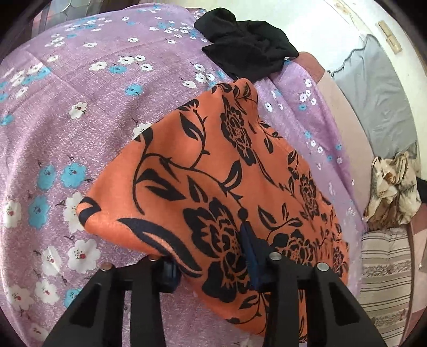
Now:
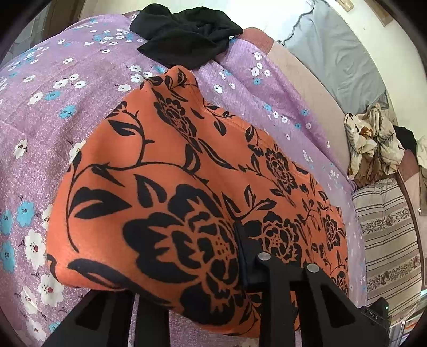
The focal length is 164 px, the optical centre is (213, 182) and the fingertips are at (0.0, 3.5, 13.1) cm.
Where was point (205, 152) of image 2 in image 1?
[257, 163]
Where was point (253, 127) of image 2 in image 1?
[296, 152]
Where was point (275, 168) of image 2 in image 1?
[305, 194]
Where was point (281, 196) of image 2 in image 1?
[306, 219]
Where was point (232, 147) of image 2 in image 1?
[276, 166]
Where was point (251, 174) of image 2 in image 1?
[287, 193]
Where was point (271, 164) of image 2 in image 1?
[303, 189]
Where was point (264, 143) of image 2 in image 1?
[301, 168]
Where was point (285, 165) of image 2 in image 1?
[314, 192]
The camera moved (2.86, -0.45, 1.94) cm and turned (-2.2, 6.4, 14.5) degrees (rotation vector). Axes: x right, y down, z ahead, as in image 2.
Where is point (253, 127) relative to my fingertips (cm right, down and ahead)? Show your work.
Same point in image 1: (296, 152)
Lens distortion: too large to triangulate
Depth ≈ 22.4 cm
Right of the camera ≈ 6.0 cm
Down from the camera ≈ -8.0 cm
Offset = (right, down, depth) − fingertips = (6.0, -8.0, 22.4) − (0.0, 3.5, 13.1) = (6.0, -11.5, 9.3) cm
If I closed now, would that point be between the fingertips? no
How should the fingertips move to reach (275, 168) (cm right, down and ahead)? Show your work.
Same point in image 1: (305, 194)
Lens distortion: too large to triangulate
Depth ≈ 22.0 cm
Right of the camera ≈ 8.9 cm
Down from the camera ≈ -2.0 cm
Offset = (right, down, depth) − fingertips = (8.9, -2.0, 22.0) − (0.0, 3.5, 13.1) = (8.9, -5.5, 8.9) cm
If I closed now, would that point be between the fingertips? no
